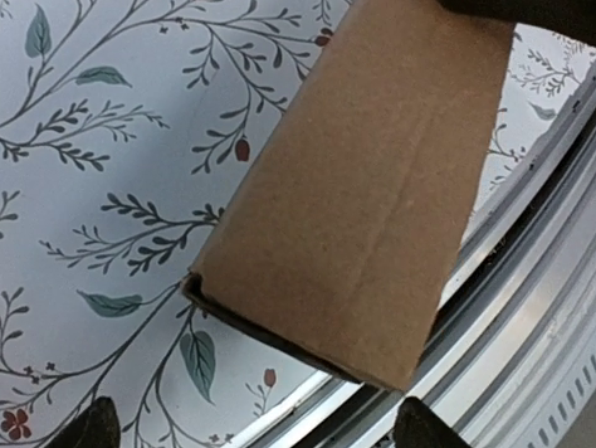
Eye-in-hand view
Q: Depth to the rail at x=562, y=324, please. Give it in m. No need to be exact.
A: Around 0.24 m
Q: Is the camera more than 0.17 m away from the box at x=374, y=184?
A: No
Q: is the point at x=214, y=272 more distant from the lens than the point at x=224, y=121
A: No
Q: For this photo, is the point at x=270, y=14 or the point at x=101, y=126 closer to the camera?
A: The point at x=101, y=126
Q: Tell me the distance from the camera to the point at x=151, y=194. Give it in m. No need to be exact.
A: Around 0.18 m
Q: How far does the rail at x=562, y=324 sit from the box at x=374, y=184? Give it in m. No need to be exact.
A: Around 0.22 m
